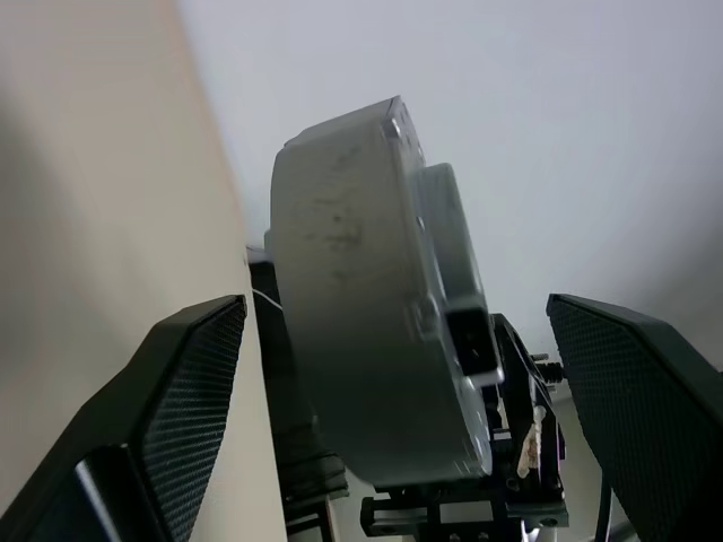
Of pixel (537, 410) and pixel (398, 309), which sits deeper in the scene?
Depth comparison of pixel (537, 410) and pixel (398, 309): the farther is pixel (537, 410).
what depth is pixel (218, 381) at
Pixel (218, 381) sits 0.08 m from the camera.
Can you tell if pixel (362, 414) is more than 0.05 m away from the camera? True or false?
True
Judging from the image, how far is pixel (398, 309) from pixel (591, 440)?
Measured in 3D, the distance from pixel (398, 309) to pixel (591, 440) is 0.05 m.
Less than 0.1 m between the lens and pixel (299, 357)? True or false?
True
